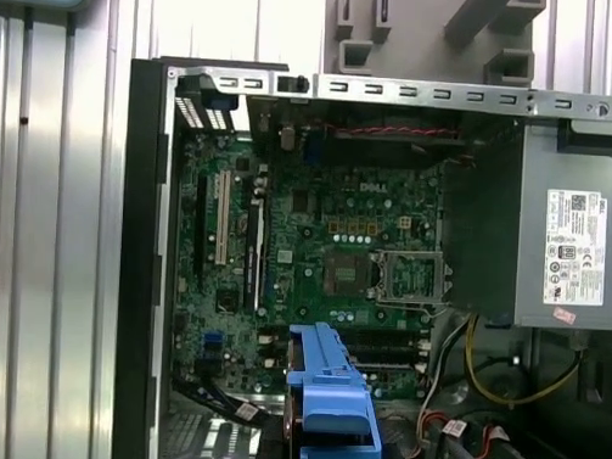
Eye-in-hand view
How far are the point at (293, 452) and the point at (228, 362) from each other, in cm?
Roughly 32.0 centimeters
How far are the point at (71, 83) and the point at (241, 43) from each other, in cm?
Roughly 17.0 centimeters
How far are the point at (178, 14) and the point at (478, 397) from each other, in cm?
Roughly 47.5 centimeters
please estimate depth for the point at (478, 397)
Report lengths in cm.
Roughly 46.1 centimeters
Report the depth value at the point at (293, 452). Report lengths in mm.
Roughly 131 millimeters
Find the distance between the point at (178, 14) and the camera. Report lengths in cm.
Roughly 48.1 centimeters
